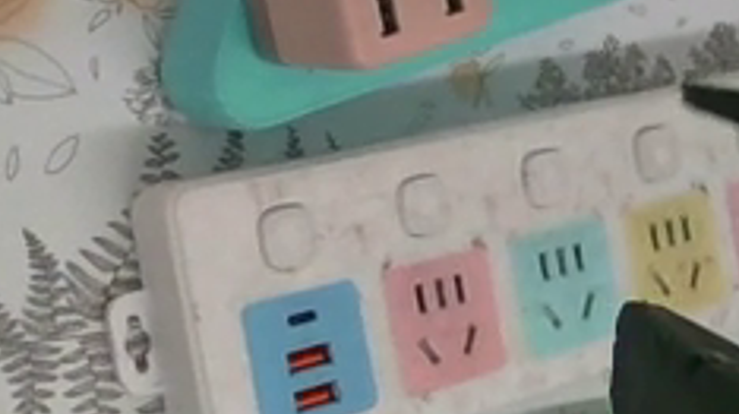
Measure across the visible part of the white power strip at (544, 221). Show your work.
Actual size ≈ 7.7 cm
Edges: (526, 122), (577, 392)
Size in the image = √((577 - 526)² + (392 - 122)²) = 275 px
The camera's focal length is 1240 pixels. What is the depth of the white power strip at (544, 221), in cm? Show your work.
Depth = focal length × actual size / size in the image = 1240 × 7.7 / 275 = 34.7 cm
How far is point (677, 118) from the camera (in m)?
0.37
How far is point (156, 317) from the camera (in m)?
0.31
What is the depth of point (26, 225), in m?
0.32
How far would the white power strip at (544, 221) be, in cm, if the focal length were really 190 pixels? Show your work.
Depth = focal length × actual size / size in the image = 190 × 7.7 / 275 = 5.3 cm
